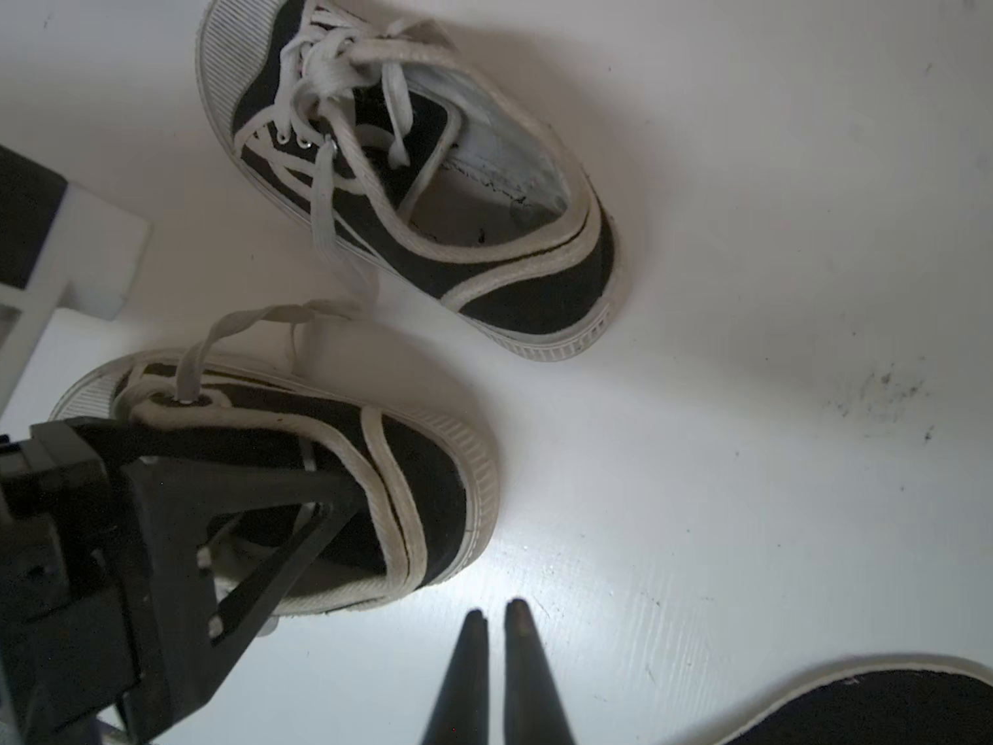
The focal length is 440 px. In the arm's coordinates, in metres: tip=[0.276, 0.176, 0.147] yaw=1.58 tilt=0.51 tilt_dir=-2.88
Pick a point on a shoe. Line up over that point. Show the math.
Shoe: pixel (374, 135)
Going straight down, the gripper lands at: (522, 498)
Gap right in the picture ≈ -0.059 m
Gap up in the picture ≈ 0.151 m
Picture right, in the arm's axes = (cos(yaw), sin(yaw)) = (cos(1.58), sin(1.58)) = (-0.009, 1.000)
Picture up, in the arm's axes = (-sin(yaw), cos(yaw)) = (-1.000, -0.009)
Move = gap right × picture right + gap up × picture up = -0.059 × (-0.009, 1.000) + 0.151 × (-1.000, -0.009) = (-0.150, -0.060) m
New position = tip + move = (0.276, 0.176) + (-0.150, -0.060) = (0.126, 0.116) m
Length of the move = √((-0.150)² + (-0.060)²) = 0.162 m
Lined up already (within 0.02 m)? 0.162 ≥ 0.02, so no
